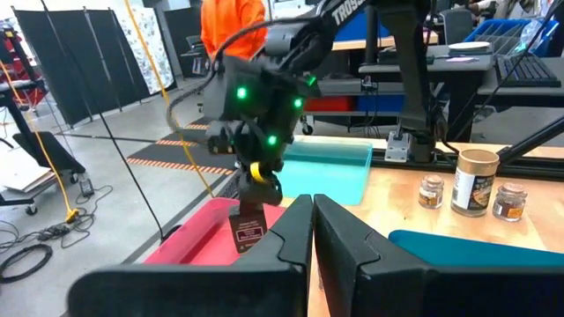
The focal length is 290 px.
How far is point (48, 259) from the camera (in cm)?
186.1
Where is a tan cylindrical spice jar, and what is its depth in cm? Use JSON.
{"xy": [478, 161], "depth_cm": 46.7}
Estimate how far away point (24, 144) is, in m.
2.593
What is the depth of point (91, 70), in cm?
486.4
